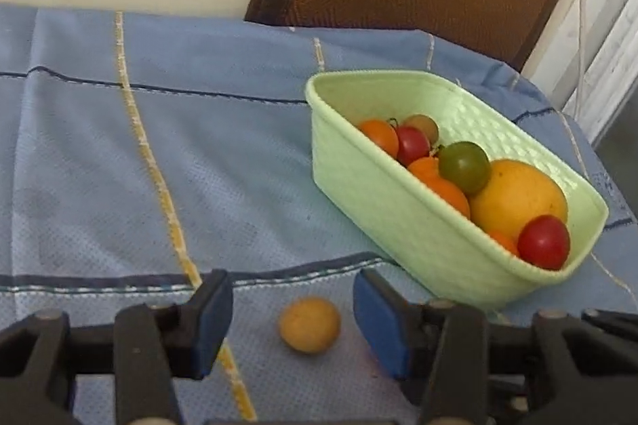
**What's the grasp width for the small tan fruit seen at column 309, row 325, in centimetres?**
Somewhere near 2.5 cm.

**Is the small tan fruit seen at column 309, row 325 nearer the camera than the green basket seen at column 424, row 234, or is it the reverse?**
The closer one is the small tan fruit.

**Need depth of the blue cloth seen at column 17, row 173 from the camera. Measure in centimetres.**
The depth is 20.5 cm.

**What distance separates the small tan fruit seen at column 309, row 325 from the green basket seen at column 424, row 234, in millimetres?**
Approximately 78 mm.

